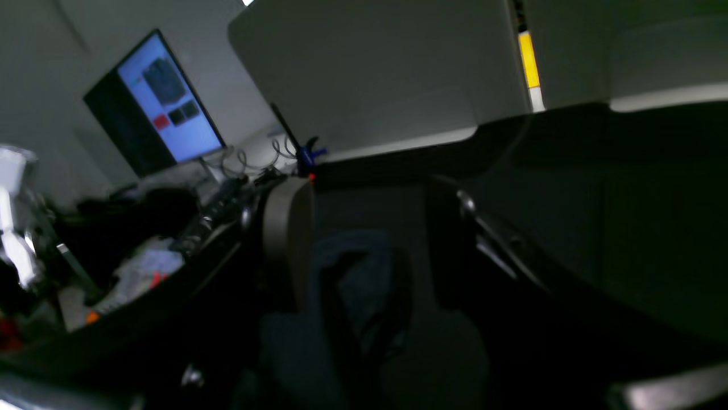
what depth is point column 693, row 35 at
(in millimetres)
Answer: 430 mm
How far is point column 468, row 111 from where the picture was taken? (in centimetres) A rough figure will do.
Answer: 64 cm
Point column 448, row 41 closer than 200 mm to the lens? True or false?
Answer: false
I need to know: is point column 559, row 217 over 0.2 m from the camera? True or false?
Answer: true
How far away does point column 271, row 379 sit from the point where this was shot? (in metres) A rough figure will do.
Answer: 0.35 m
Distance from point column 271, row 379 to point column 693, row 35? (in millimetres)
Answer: 724 mm
